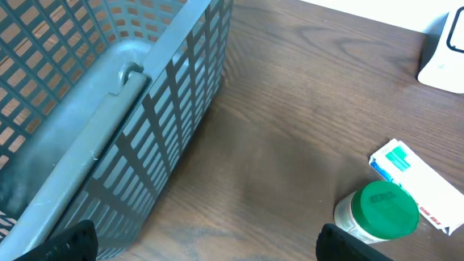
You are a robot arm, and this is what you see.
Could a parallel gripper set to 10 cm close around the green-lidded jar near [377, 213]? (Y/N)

Y.

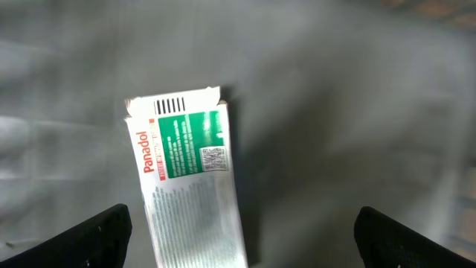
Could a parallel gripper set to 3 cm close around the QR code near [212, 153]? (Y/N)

Y.

